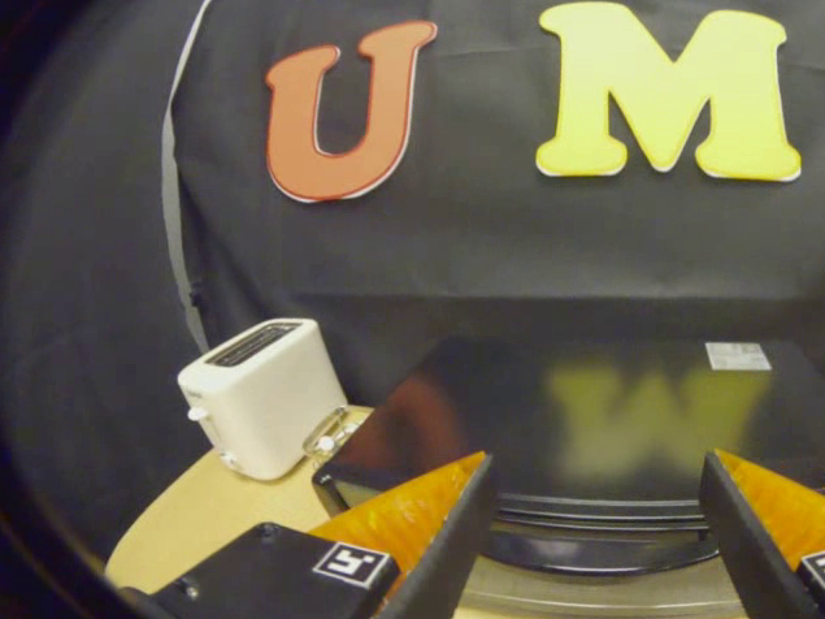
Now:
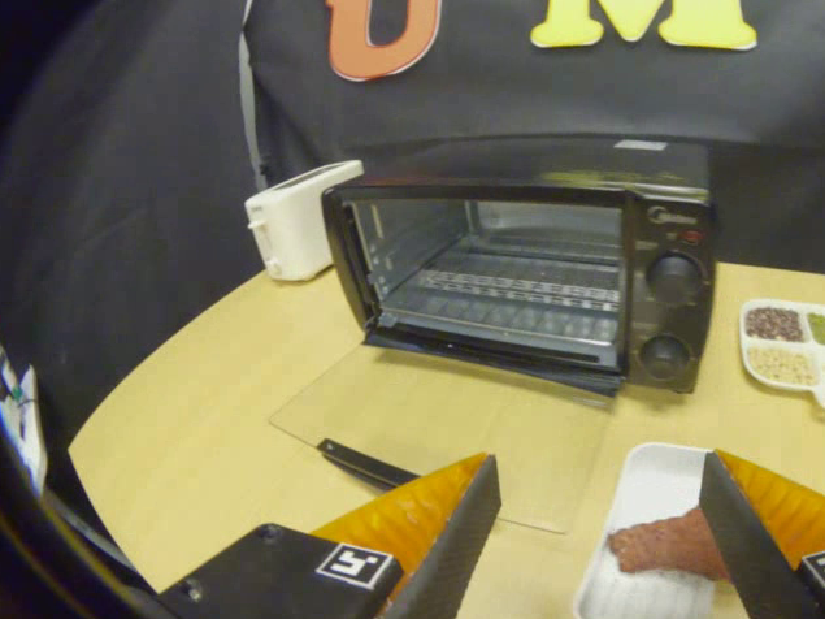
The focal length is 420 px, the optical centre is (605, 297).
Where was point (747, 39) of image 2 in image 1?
[792, 167]
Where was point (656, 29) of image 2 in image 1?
[692, 155]
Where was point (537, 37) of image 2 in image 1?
[544, 160]
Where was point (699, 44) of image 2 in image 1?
[741, 176]
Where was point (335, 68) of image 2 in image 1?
[276, 179]
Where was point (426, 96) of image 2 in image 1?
[397, 232]
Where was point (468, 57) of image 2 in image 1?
[450, 180]
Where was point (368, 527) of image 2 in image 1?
on the gripper
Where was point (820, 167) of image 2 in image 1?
out of view
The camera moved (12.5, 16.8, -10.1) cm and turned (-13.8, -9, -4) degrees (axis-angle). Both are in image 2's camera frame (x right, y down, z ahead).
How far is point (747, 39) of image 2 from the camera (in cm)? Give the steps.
Same point in image 1: (792, 167)
Lens distortion: too large to triangulate
Depth ≈ 50.4 cm
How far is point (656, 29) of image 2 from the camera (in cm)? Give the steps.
Same point in image 1: (692, 155)
Lens distortion: too large to triangulate
Depth ≈ 52.5 cm
